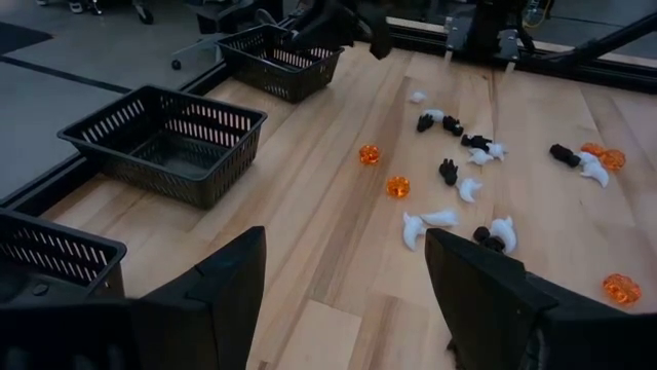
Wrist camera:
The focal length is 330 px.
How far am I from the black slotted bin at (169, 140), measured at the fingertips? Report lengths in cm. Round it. 34 cm
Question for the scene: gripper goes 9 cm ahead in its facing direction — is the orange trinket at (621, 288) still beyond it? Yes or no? yes
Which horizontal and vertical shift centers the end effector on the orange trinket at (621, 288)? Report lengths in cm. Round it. right 22 cm and down 11 cm
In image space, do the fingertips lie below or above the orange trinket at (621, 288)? above
